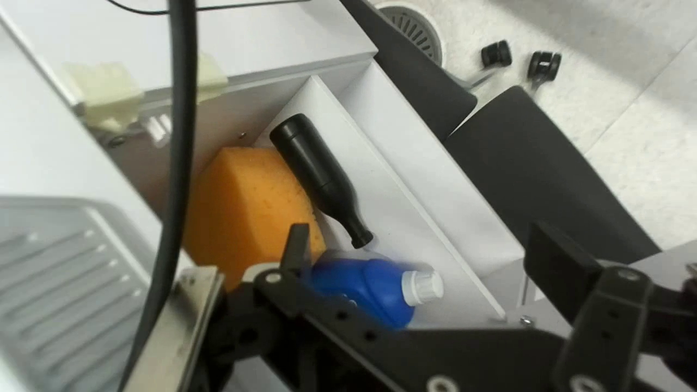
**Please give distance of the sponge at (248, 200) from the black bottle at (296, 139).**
Looks like 56 millimeters.

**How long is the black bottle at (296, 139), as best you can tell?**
close to 111 millimeters

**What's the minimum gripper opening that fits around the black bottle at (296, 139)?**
About 32 millimeters across.

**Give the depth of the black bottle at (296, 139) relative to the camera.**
290 millimeters from the camera.

